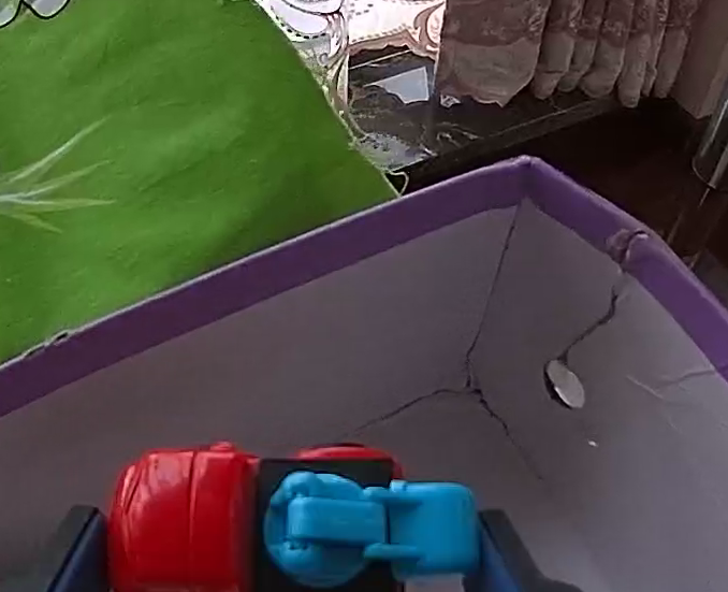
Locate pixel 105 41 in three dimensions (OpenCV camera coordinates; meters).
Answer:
(-0.079, -0.082, 0.186)

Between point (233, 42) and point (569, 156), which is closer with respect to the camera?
point (233, 42)

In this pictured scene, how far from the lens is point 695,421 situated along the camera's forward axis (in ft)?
0.493

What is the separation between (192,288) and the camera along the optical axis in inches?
5.44

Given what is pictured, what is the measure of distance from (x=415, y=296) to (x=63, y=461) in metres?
0.102

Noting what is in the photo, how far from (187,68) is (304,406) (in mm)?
106

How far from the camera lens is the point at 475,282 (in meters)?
0.189

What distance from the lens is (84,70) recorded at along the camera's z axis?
0.608 feet

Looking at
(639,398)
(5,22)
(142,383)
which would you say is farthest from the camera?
(5,22)

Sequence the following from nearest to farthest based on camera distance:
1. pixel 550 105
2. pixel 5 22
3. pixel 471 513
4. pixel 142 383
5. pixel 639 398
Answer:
pixel 471 513 → pixel 142 383 → pixel 639 398 → pixel 5 22 → pixel 550 105

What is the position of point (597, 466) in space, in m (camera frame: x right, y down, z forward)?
(0.075, 0.053, 0.197)

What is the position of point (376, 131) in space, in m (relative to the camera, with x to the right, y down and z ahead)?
(0.020, -0.228, 0.902)

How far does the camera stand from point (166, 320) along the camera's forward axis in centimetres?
13.7

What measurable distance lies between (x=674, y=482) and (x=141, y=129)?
177mm

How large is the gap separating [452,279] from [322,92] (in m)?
0.065

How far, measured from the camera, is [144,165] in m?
0.168

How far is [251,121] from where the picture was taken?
0.173 meters

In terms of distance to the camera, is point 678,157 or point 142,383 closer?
point 142,383

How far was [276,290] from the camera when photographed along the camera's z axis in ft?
0.480

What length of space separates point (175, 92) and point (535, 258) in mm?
110

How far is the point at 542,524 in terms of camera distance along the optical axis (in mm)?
218
